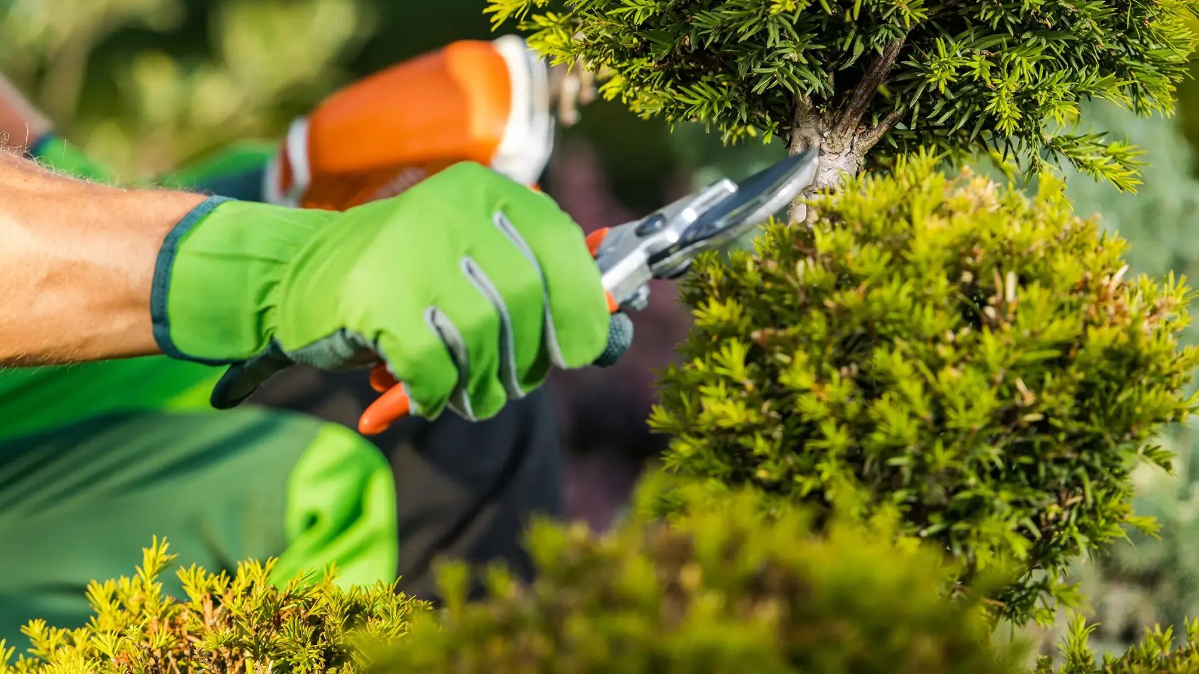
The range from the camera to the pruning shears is 55.1 centimetres.
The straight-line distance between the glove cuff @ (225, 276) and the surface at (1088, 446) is 27.8 centimetres.
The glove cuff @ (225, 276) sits 55.9 centimetres from the camera.
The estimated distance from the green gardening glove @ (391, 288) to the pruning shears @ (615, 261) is 7.7 centimetres.
